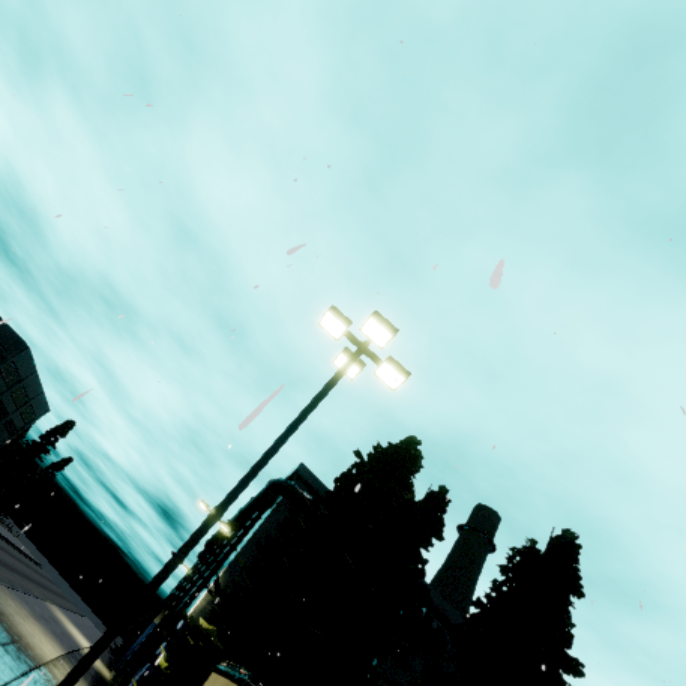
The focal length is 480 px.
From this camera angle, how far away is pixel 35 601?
35.4 metres

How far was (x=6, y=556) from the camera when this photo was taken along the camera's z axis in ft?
152

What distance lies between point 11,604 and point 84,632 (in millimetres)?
35127

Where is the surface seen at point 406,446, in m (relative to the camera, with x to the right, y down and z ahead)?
(2.86, 4.68, 23.60)

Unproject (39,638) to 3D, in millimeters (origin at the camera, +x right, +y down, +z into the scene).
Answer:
(-15300, 14633, 24806)

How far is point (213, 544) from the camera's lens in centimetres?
5362

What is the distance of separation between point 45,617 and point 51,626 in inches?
50.0

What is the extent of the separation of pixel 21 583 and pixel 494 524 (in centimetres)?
4002

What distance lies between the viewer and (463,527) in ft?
148

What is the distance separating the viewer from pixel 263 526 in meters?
31.0

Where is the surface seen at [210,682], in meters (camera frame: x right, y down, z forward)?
(-2.05, 5.09, 7.80)

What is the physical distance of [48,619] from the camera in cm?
3431

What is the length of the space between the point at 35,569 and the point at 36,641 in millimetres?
54571

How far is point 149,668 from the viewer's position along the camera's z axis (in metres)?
25.9

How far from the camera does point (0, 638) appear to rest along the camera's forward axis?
1738 cm

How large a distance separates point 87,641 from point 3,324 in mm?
39900

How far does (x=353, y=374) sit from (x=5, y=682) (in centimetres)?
1317

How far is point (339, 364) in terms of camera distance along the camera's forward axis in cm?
1239
